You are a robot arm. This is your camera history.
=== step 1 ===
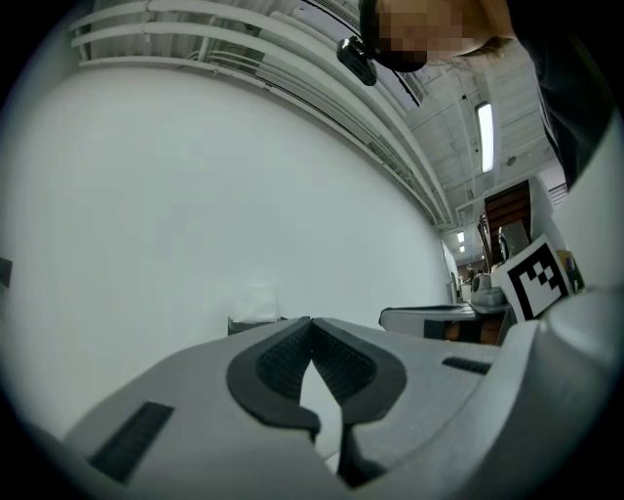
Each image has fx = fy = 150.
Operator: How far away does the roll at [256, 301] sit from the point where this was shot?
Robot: About 38.3 cm
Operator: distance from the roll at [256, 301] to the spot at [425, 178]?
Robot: About 230.7 cm
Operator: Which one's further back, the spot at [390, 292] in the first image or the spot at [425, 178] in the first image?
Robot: The spot at [425, 178] in the first image
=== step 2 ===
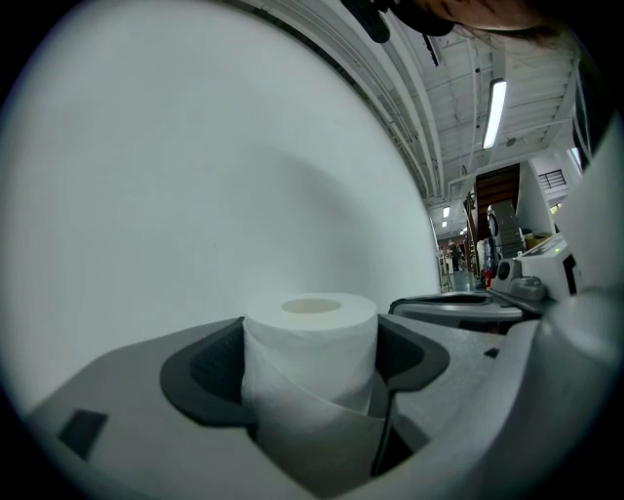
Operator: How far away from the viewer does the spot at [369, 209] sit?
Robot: About 33.7 cm
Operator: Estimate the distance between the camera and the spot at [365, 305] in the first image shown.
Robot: About 71.4 cm
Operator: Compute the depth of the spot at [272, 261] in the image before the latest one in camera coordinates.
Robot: About 49.7 cm
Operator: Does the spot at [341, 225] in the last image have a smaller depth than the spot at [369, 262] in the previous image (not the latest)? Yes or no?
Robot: Yes
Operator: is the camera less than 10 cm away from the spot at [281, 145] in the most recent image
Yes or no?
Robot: No
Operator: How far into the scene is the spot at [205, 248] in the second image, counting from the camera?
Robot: About 10.6 cm
